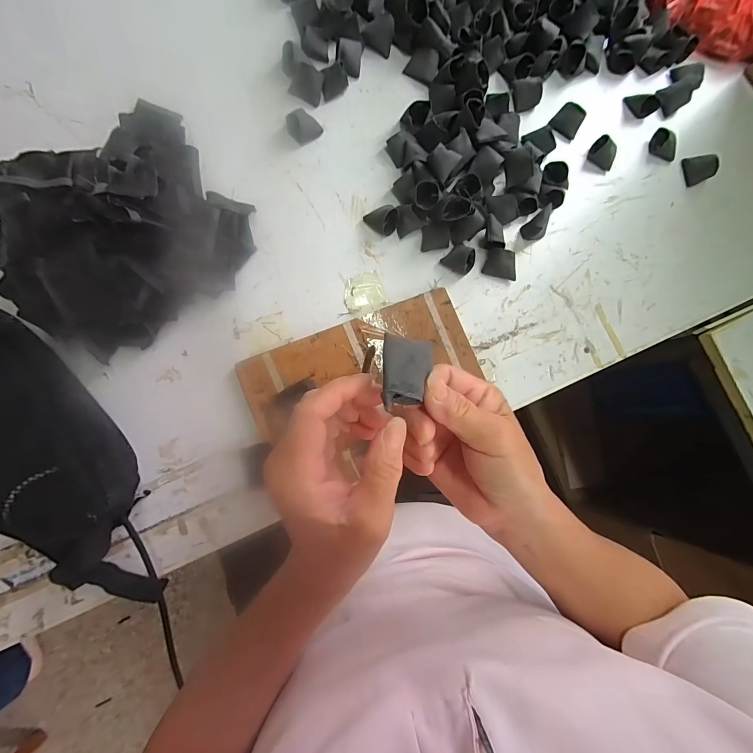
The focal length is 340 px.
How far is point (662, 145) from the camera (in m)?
0.48
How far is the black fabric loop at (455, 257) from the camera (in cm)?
43.1
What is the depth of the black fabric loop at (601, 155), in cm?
48.2
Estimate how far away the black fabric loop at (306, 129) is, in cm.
44.2
